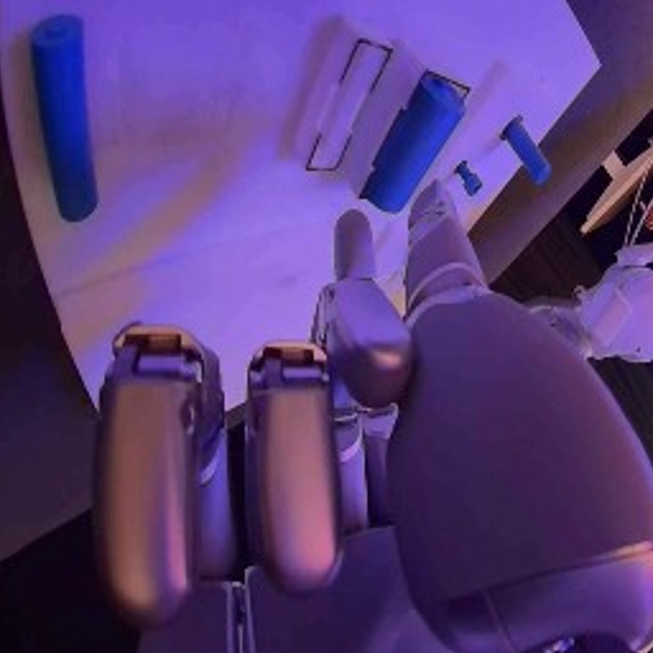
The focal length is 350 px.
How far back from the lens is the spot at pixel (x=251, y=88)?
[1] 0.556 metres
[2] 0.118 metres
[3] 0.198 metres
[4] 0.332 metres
[2]
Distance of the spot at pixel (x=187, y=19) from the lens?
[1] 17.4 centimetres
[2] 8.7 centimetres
[2]
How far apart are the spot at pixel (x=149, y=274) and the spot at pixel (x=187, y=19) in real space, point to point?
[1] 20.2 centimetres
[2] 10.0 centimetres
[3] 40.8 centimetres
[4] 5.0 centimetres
[2]
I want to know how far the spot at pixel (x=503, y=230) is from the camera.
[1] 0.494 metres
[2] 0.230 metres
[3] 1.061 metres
[1]
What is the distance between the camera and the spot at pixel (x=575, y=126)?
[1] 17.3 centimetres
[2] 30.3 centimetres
[2]
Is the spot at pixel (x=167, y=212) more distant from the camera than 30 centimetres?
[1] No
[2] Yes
[1]
